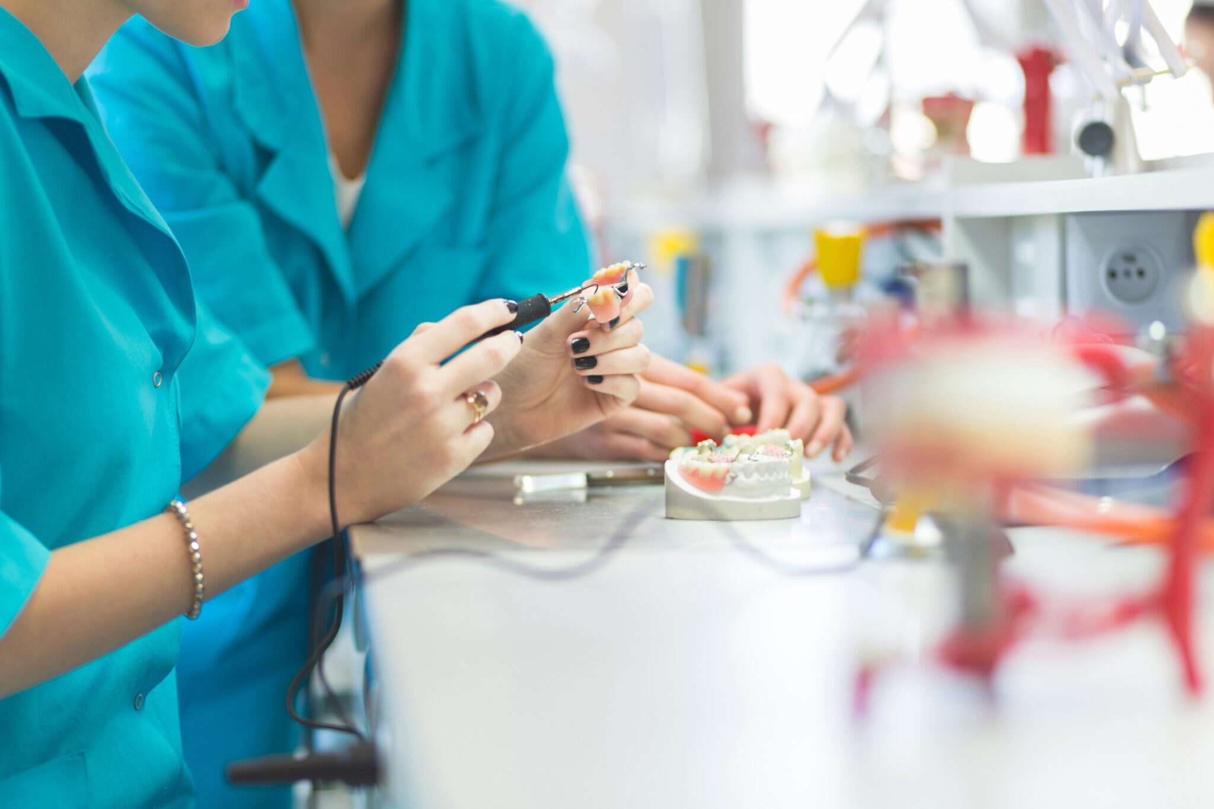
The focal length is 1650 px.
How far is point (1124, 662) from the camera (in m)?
0.616
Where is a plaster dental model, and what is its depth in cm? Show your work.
Location: (731, 483)
Edges: (667, 480), (800, 490)
Apparent size = √((800 − 667)² + (490 − 480)²) = 133 px
Real size ≈ 6.8 cm
Depth = focal length × real size / apparent size = 1650 × 6.8 / 133 = 84.4 cm
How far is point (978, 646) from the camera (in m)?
0.618
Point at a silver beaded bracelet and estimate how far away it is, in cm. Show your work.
Location: (193, 557)
Edges: (179, 500), (200, 611)
Apparent size = √((200 − 179)² + (611 − 500)²) = 113 px
Real size ≈ 5.3 cm
Depth = focal length × real size / apparent size = 1650 × 5.3 / 113 = 77.4 cm
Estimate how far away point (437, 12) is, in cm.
118.0
